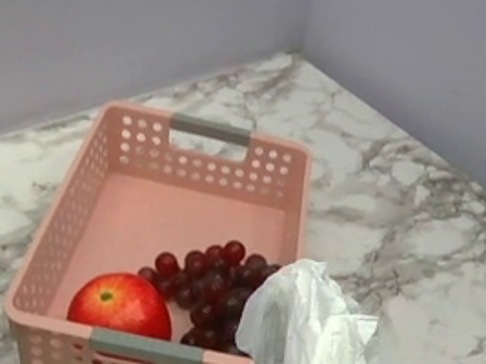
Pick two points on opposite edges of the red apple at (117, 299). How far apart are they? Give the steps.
Physical size: about 6.9 cm
Edges: (77, 292), (168, 310)
Size in pixels = sqrt((168 - 77)^2 + (310 - 292)^2) = 93 px
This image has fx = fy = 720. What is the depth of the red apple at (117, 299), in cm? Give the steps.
Depth = focal length * physical size / size in pixels = 720 * 6.9 / 93 = 53.4 cm
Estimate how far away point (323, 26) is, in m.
1.02
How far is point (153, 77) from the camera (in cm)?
87.1
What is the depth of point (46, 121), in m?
0.78
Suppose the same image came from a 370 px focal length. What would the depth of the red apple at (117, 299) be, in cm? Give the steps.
Depth = focal length * physical size / size in pixels = 370 * 6.9 / 93 = 27.5 cm
